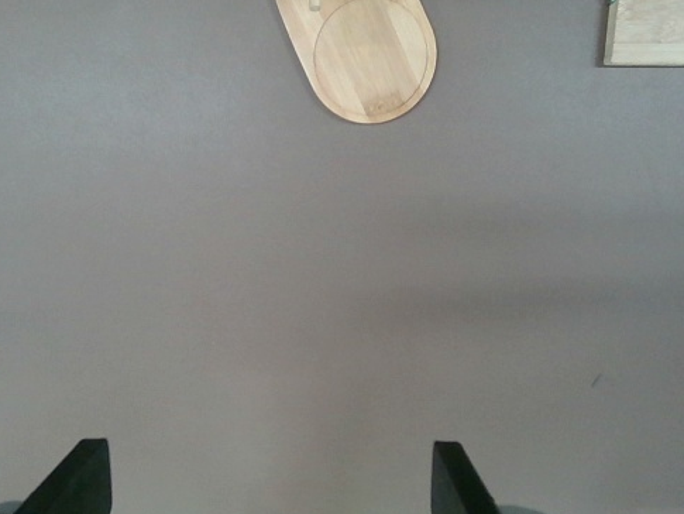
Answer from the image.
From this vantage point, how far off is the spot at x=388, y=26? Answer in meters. 0.576 meters
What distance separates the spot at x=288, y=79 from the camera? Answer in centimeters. 59.2 centimeters
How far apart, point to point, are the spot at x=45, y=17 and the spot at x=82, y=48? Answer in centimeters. 4.9 centimeters
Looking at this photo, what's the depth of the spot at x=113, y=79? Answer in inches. 22.9 inches
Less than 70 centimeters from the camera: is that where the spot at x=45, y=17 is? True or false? true
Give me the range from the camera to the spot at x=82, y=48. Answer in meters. 0.575 meters
